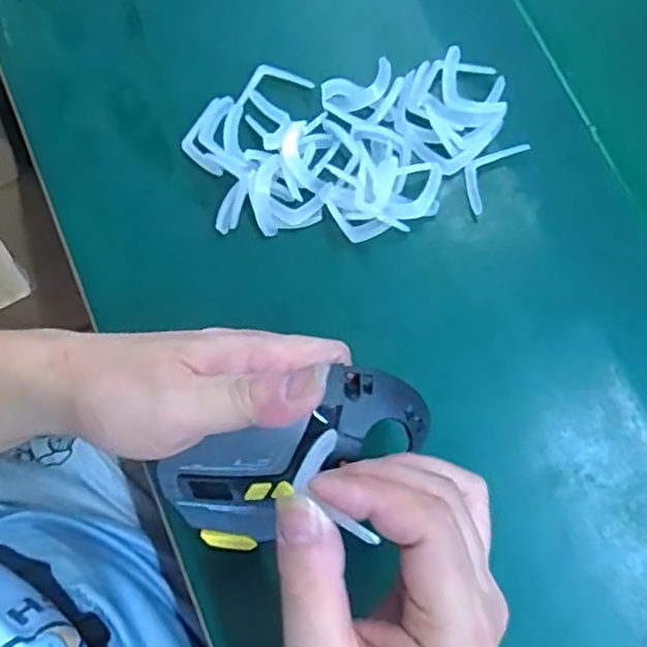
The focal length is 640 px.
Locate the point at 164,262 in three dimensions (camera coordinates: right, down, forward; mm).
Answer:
(-89, -35, 362)

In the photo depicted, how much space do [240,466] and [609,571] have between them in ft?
0.63

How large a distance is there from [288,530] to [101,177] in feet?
0.80

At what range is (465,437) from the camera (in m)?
0.34

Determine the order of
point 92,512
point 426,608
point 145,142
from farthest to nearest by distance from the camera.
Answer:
point 92,512 → point 145,142 → point 426,608

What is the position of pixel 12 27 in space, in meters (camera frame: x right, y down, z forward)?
(-0.194, -0.185, 0.402)

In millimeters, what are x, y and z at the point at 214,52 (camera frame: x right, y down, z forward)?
(-65, -161, 383)

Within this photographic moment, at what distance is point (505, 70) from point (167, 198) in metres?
0.21

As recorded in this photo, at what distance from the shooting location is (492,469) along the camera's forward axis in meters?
0.33

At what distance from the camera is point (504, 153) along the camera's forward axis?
1.186ft

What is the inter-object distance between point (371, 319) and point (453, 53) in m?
0.16

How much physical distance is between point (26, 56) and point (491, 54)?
10.89 inches

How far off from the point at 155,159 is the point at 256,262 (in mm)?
85

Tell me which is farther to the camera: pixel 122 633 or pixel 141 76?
pixel 141 76

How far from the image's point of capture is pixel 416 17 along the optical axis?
1.248 ft

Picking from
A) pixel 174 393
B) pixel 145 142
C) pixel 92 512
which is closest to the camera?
pixel 174 393

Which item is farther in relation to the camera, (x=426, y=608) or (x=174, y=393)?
(x=174, y=393)

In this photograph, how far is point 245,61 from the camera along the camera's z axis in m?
0.38

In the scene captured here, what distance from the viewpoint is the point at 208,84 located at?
37.8 centimetres

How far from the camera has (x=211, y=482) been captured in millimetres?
273

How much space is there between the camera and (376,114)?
36.7 cm

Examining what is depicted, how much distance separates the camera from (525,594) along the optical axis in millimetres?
319

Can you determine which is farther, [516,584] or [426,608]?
[516,584]
